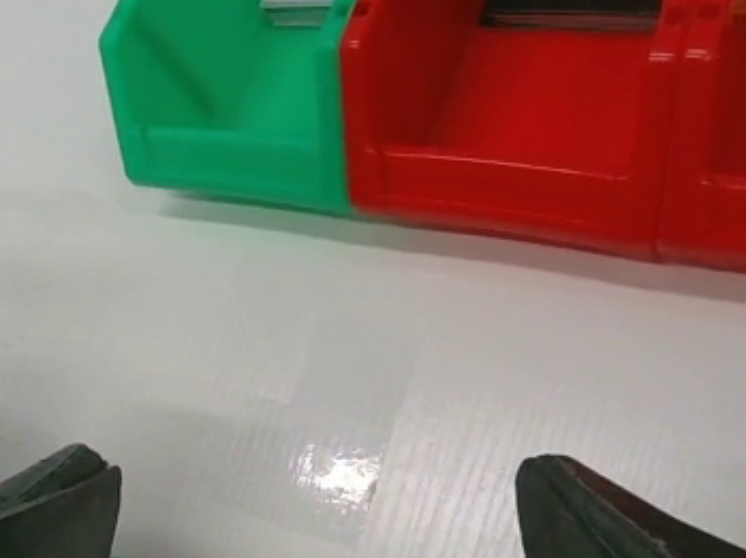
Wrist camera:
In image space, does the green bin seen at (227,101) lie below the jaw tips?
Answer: No.
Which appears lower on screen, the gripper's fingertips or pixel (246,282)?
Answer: The gripper's fingertips are lower in the image.
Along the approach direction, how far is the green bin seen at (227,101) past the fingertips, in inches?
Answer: 12 in or so.
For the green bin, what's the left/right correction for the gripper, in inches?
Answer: For the green bin: 2 in left.
